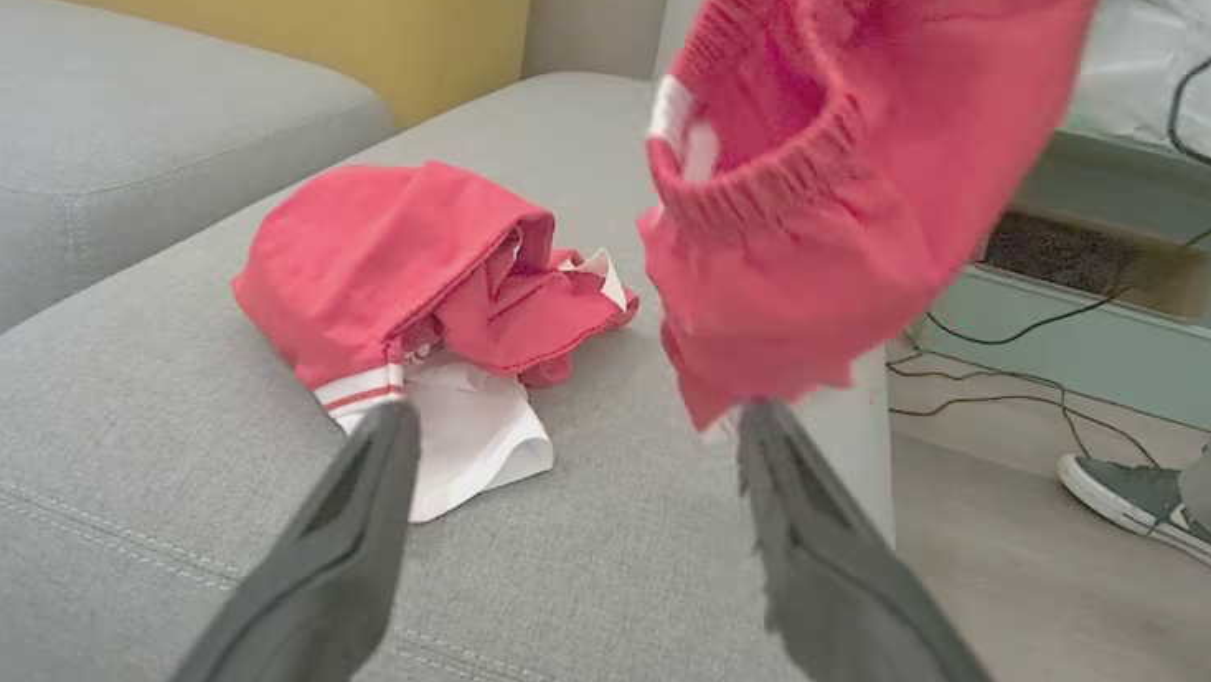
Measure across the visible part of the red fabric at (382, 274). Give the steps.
Actual span: about 17.6 cm
Edge pixels: (236, 278), (566, 271)
Span in the image = sqrt((566 - 236)^2 + (278 - 271)^2) = 330 px
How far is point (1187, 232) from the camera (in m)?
1.262
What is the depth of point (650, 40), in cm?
135.3
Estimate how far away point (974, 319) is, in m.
1.366
